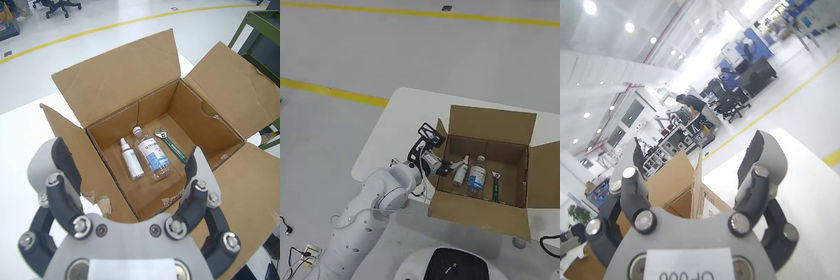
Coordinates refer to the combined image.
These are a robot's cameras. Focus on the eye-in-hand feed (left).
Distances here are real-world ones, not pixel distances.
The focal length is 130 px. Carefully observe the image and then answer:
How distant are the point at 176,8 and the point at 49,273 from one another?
3484mm

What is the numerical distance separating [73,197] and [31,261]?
35mm

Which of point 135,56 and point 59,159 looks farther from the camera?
point 135,56

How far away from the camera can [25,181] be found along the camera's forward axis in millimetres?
360

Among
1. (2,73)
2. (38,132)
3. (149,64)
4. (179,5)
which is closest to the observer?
(149,64)

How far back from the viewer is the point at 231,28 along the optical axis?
2.15 m

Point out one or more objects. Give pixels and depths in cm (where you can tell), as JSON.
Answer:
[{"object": "blue label", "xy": [153, 155], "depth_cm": 34.7}, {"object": "green-handled wrench", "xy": [175, 149], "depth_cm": 39.4}, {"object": "green metal cart", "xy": [278, 52]}, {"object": "white spray bottle", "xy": [131, 161], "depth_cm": 34.7}]

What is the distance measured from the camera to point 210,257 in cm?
5.8

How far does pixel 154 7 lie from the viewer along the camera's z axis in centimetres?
224.6

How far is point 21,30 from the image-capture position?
5.734 feet

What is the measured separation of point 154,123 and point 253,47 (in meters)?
1.19

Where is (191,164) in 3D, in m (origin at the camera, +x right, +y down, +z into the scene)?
(0.044, 0.021, 0.110)

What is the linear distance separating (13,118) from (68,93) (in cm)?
43.4

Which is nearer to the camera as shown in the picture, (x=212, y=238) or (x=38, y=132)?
(x=212, y=238)

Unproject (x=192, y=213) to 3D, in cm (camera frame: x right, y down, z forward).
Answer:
(2.9, 4.0, 6.9)

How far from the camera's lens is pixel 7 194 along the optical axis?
1.111 feet

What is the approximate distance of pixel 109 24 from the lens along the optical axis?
1.92 m

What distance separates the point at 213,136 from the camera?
0.34 m
